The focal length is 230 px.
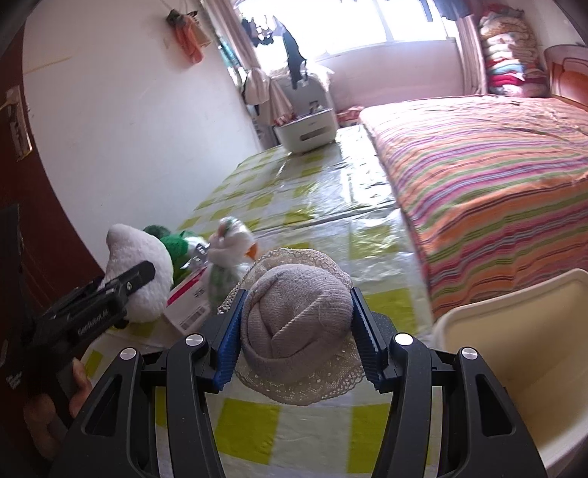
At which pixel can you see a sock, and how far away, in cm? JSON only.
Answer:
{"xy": [296, 316], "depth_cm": 8.5}

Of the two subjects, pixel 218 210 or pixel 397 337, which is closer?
pixel 397 337

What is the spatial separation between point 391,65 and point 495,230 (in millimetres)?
2591

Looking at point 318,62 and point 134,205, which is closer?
point 134,205

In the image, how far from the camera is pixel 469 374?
0.048 metres

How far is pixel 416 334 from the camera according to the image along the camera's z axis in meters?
0.157

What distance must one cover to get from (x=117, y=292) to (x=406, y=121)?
92.1cm

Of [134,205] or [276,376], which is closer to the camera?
[276,376]

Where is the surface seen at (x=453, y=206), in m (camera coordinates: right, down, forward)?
(0.221, -0.045, 0.267)

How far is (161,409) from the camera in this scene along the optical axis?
0.534 feet

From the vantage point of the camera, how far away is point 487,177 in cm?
26.9

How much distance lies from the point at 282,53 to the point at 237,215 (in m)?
1.962

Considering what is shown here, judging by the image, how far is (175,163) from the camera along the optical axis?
845mm

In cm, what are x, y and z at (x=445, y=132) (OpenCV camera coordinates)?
(41.9, -29.7, 49.6)

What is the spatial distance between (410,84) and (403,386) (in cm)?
284.9

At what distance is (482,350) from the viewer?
12.6 centimetres

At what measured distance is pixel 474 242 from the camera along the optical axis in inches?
9.63

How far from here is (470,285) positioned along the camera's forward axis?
0.262 metres
